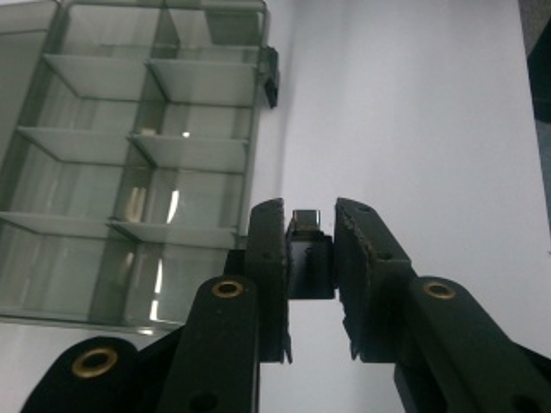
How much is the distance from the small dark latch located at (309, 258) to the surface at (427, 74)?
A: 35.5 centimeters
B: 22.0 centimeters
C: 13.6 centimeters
B: 22.0 centimeters
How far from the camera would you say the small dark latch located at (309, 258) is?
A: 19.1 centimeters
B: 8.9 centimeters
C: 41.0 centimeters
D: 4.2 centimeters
B: 8.9 centimeters
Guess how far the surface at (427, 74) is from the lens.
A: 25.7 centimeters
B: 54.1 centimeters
A: 25.7 centimeters
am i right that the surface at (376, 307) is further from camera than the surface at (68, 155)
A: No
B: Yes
A: No
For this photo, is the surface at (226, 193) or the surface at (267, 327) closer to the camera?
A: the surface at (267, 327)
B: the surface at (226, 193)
A: the surface at (267, 327)
